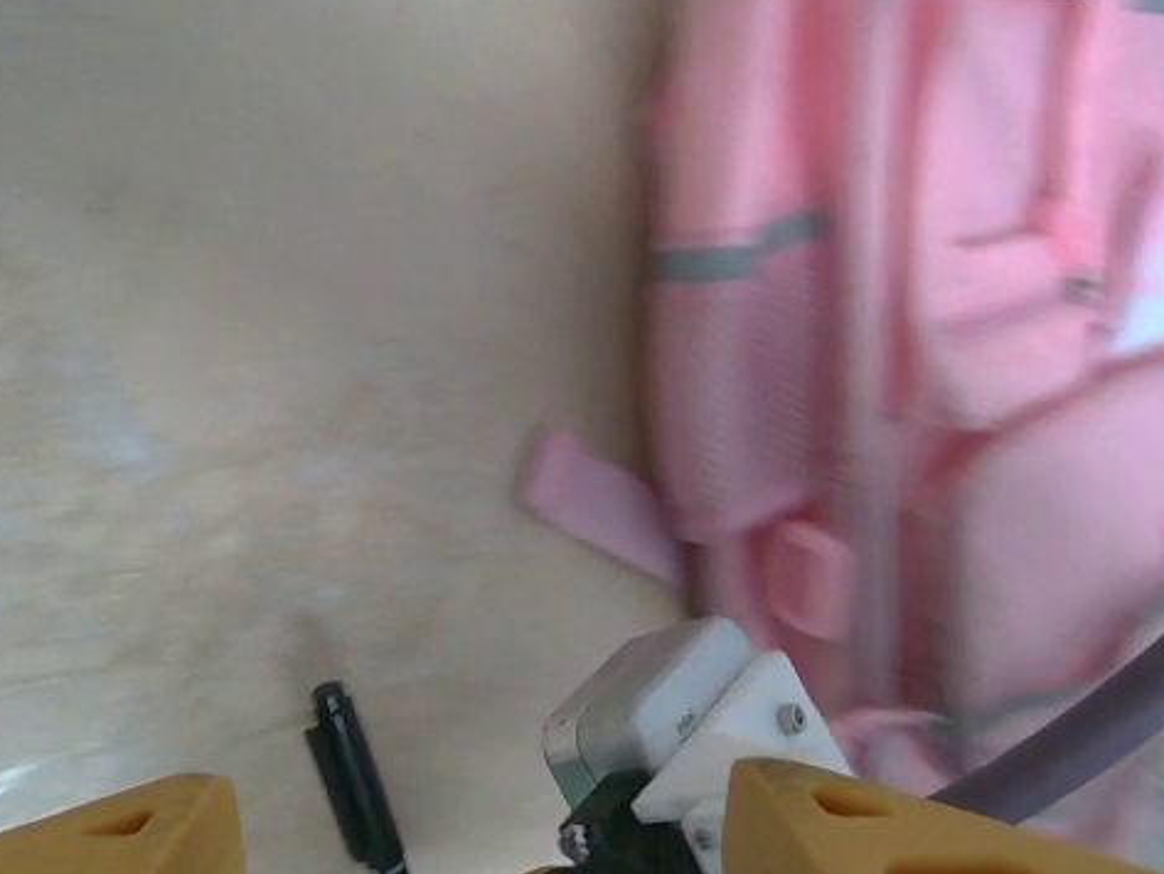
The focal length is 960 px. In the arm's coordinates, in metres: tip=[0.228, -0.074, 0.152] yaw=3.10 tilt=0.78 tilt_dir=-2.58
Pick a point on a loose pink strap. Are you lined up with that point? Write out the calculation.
Loose pink strap: pixel (599, 505)
Spot straight below the gripper: (53, 590)
Gap right in the picture ≈ 0.165 m
Gap up in the picture ≈ 0.009 m
Picture right, in the arm's axes = (cos(yaw), sin(yaw)) = (cos(3.10), sin(3.10)) = (-0.999, 0.042)
Picture up, in the arm's axes = (-sin(yaw), cos(yaw)) = (-0.042, -0.999)
Move = gap right · picture right + gap up · picture up = 0.165 · (-0.999, 0.042) + 0.009 · (-0.042, -0.999) = (-0.165, -0.002) m
Target = tip + move = (0.228, -0.074) + (-0.165, -0.002) = (0.063, -0.076) m
Distance to move = √((-0.165)² + (-0.002)²) = 0.165 m
Lined up (within 0.02 m)? 0.165 ≥ 0.02, so no
